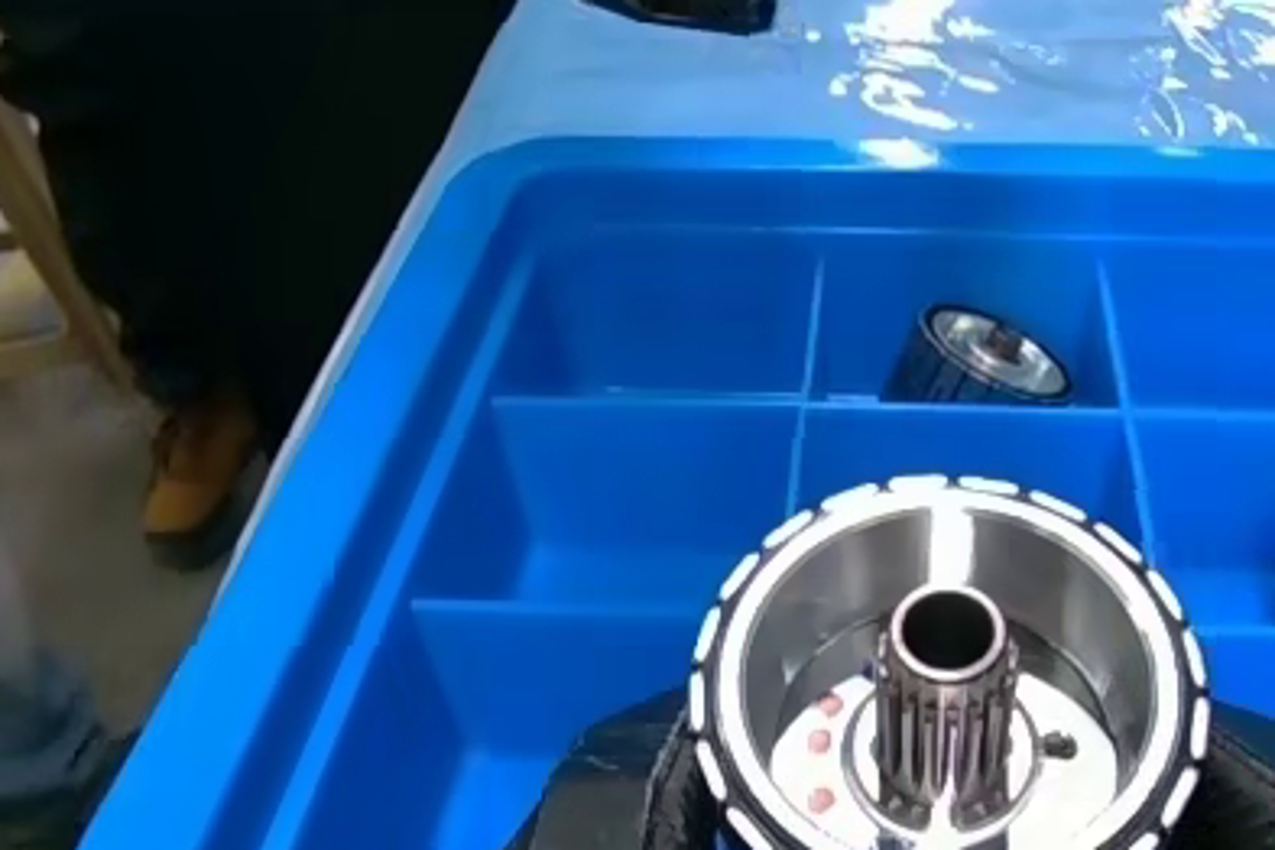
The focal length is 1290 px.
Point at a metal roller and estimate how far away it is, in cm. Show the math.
Location: (948, 738)
Edges: (724, 818), (1201, 659)
Apparent size = √((1201 − 724)² + (818 − 659)²) = 503 px
True size ≈ 3.3 cm
Distance from the camera = focal length × true size / apparent size = 1290 × 3.3 / 503 = 8.5 cm
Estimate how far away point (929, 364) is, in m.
0.231
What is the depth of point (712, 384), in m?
0.257
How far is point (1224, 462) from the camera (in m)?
0.211
